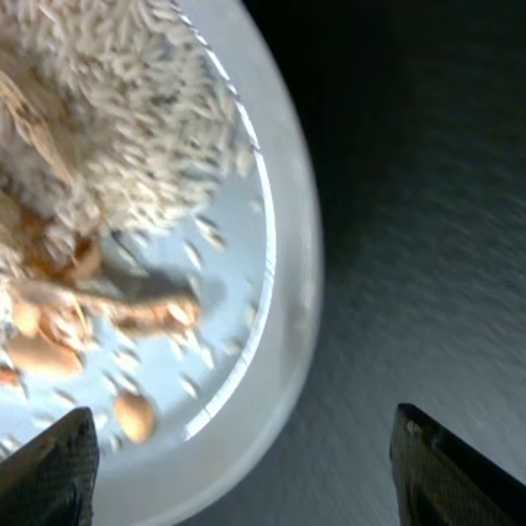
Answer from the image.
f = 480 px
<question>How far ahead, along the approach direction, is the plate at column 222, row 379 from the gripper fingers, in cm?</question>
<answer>3.9cm</answer>
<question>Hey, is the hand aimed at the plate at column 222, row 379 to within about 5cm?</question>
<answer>yes</answer>
